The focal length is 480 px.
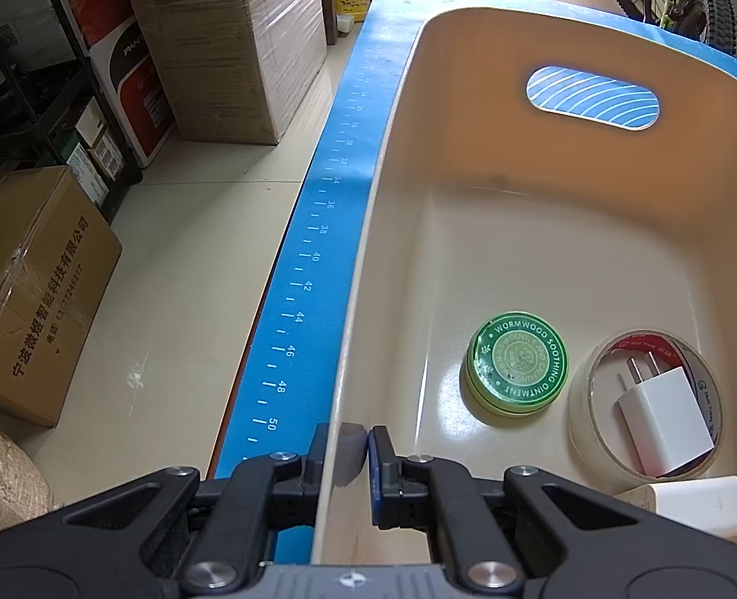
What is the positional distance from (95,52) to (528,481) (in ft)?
3.123

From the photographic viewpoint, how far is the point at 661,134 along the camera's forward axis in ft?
0.763

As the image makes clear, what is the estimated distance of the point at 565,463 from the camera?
0.201m

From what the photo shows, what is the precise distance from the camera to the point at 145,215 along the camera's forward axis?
2.940ft

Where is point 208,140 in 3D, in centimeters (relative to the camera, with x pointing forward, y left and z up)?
(100.1, 35.8, 36.3)

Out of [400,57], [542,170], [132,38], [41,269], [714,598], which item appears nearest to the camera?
[714,598]

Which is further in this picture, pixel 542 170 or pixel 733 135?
pixel 542 170

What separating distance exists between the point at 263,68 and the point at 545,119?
72.8cm

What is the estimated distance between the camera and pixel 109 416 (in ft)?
2.235

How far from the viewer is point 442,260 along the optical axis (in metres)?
0.262

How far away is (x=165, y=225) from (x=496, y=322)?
82.0 cm

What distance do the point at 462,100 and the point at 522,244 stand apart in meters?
0.089

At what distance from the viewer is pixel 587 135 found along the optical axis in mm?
250

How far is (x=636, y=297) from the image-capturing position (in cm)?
24.8

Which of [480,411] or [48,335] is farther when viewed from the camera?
[48,335]

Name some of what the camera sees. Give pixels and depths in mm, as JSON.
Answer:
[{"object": "tape roll", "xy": [587, 403], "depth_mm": 200}, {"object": "cream bin", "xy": [386, 173], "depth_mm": 141}, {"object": "black rack", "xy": [2, 64], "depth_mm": 490}, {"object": "white charger plug", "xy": [664, 420], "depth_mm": 186}, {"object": "green ointment tin", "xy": [517, 361], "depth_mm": 210}]

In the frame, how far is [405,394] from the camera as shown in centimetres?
21.8

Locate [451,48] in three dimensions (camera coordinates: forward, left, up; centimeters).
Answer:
(21.4, -4.2, 12.6)
